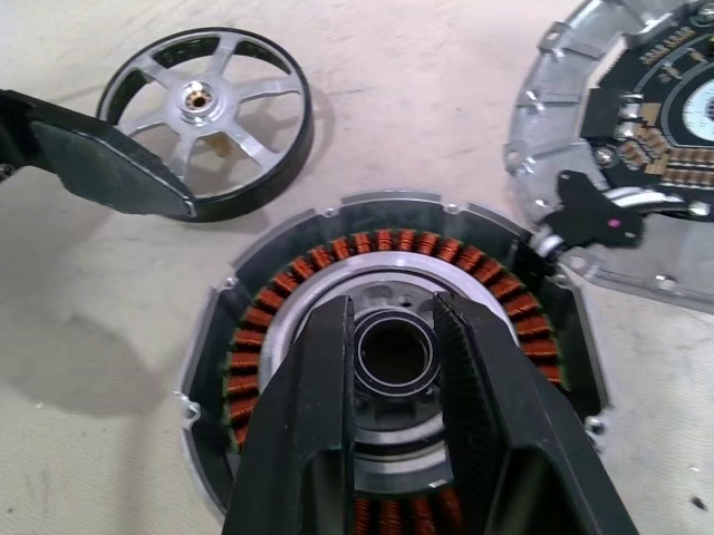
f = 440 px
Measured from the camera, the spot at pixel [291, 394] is 6.6 centimeters away.
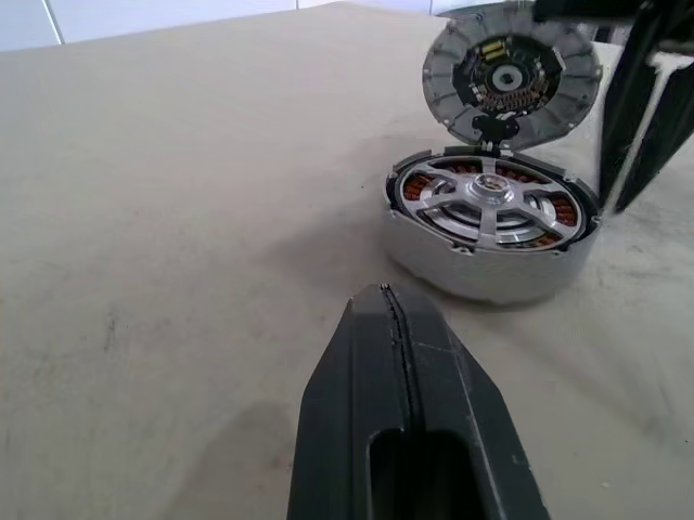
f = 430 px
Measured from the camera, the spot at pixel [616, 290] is 17.1 centimeters away.
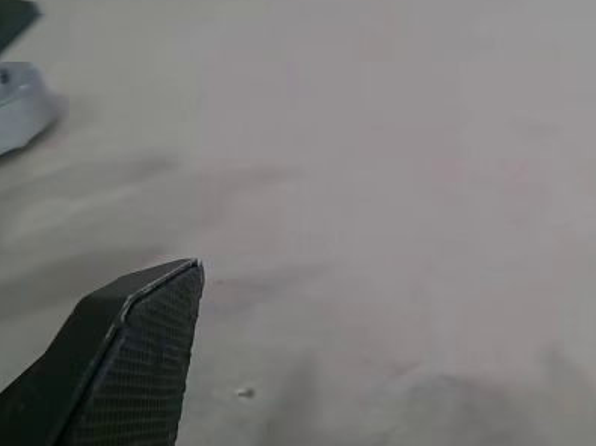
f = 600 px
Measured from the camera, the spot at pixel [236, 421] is 16.7 centimeters away.
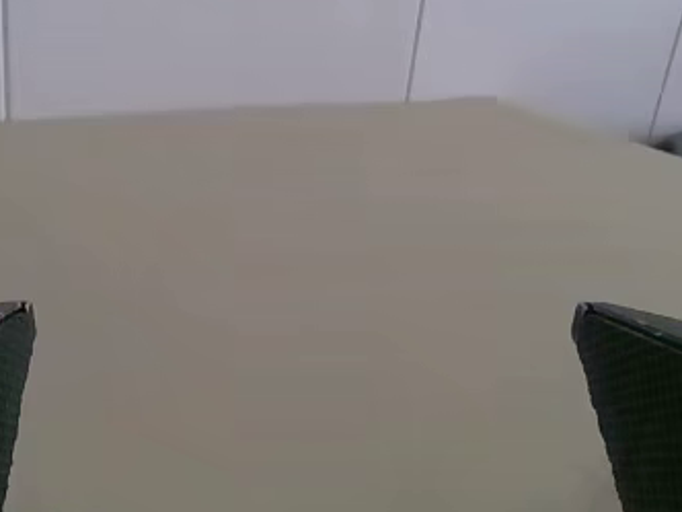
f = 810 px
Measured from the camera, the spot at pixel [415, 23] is 77.6 centimeters away.
